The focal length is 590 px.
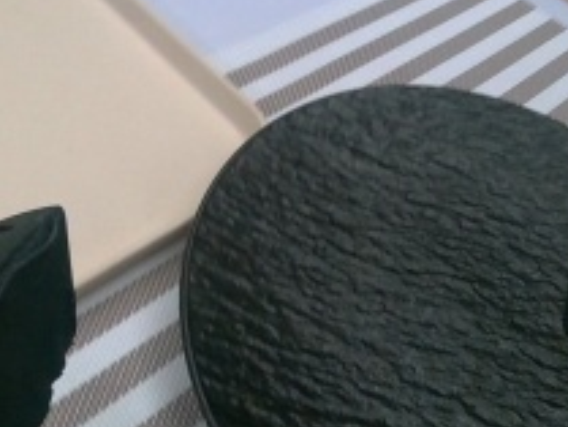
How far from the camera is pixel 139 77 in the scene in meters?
0.276

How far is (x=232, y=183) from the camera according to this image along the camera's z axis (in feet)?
0.735

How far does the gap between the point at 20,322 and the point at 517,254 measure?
208mm

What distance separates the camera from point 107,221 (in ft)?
0.752

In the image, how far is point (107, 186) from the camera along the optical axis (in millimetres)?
239

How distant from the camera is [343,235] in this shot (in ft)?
0.758

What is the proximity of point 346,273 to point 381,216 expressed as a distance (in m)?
0.031

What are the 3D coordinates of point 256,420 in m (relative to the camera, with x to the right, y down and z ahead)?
(-0.008, 0.062, 0.179)

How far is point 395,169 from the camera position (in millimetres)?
252

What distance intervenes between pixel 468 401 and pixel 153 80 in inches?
7.54

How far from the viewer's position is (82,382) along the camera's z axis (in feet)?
0.643

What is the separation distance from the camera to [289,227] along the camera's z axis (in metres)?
0.226

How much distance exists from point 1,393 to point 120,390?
0.436 feet

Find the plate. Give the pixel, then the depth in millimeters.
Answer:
(425, 289), 225 millimeters

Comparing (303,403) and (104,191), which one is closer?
(303,403)

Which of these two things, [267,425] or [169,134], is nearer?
[267,425]

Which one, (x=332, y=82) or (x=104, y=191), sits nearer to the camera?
(x=104, y=191)

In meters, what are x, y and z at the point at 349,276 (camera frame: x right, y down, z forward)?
(0.024, 0.023, 0.223)
